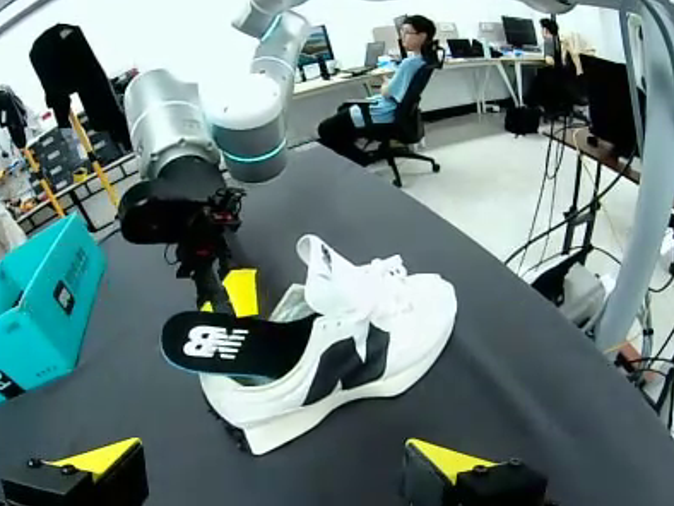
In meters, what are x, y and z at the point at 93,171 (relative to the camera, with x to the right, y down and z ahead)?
(-1.859, -0.721, 2.327)

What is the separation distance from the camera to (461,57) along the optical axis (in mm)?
3065

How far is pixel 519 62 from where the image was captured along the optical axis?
125.84 inches

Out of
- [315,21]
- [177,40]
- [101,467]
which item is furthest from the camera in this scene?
[315,21]

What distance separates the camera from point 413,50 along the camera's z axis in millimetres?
2112

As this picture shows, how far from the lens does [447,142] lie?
3.175 meters

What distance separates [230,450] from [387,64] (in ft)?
10.451

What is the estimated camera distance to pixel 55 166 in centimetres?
219.6

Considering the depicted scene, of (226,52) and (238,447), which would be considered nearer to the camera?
(238,447)

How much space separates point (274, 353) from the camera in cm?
29.7

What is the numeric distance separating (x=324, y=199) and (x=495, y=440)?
59.1 cm

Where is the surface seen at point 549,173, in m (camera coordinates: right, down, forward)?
(1.676, -0.672, 2.433)

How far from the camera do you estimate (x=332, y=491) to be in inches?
10.71

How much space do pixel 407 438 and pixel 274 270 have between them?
35.6 centimetres

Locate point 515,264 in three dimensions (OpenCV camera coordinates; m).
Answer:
(0.903, 0.025, 1.663)

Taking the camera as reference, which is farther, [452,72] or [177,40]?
[452,72]

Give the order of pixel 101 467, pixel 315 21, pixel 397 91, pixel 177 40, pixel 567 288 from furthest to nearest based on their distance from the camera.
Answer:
1. pixel 315 21
2. pixel 177 40
3. pixel 397 91
4. pixel 567 288
5. pixel 101 467

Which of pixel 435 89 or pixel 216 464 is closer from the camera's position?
pixel 216 464

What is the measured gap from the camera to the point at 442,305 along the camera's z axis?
1.266 ft

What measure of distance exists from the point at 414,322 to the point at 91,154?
2354mm

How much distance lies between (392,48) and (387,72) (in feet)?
2.222

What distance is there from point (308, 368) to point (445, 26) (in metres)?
4.196

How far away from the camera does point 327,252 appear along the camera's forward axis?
30.8 centimetres
